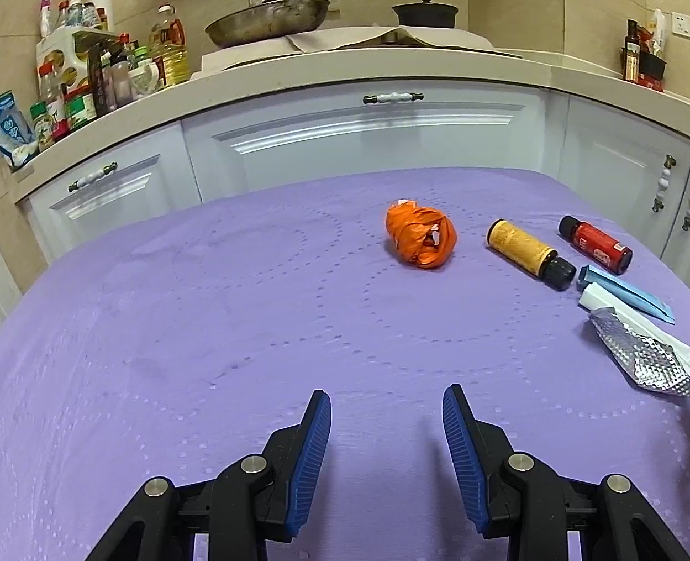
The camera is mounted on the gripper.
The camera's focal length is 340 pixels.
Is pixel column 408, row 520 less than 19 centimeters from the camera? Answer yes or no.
Yes.

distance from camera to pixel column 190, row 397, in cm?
17.1 centimeters.

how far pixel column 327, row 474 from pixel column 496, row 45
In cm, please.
~127.0 centimeters

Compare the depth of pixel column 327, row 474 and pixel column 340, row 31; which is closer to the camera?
Pretty sure it's pixel column 327, row 474.

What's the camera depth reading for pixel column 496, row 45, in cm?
Approximately 86.9 centimeters.

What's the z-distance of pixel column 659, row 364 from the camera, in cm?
Depth: 12.4 centimeters.

